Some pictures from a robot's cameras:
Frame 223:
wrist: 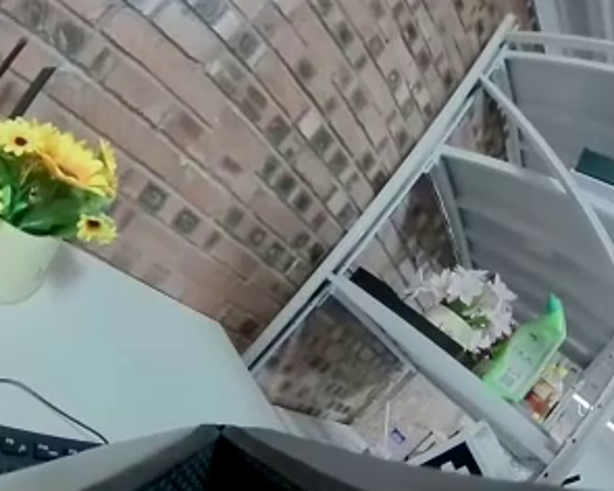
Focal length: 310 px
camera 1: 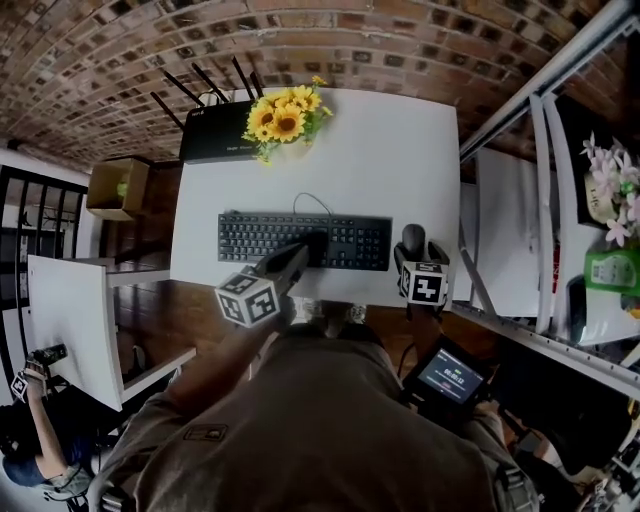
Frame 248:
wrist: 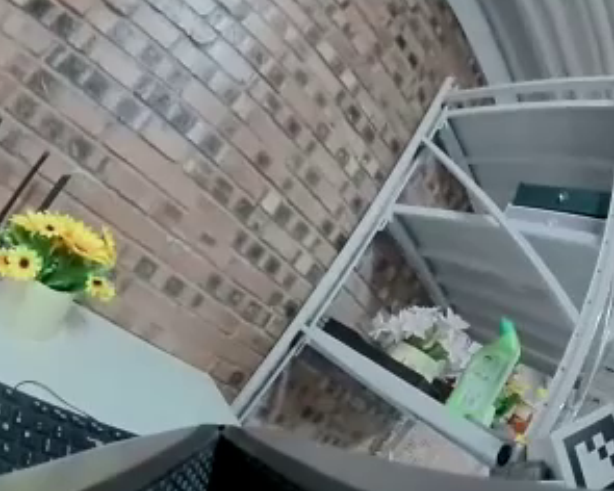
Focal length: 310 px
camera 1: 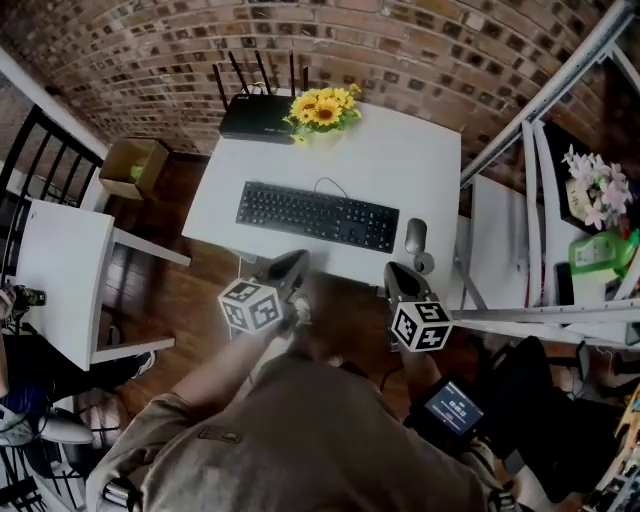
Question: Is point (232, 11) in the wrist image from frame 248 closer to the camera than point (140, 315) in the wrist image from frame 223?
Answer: nope

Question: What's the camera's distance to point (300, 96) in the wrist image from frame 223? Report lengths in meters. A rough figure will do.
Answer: 0.59 metres

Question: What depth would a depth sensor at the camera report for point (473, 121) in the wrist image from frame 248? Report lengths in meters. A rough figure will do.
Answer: 1.03 metres

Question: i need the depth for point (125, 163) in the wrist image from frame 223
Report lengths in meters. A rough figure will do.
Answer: 0.44 metres

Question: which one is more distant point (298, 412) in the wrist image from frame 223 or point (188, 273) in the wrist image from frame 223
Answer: point (298, 412) in the wrist image from frame 223

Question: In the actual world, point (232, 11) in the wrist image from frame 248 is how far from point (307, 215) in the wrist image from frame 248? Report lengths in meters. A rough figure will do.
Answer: 0.53 metres

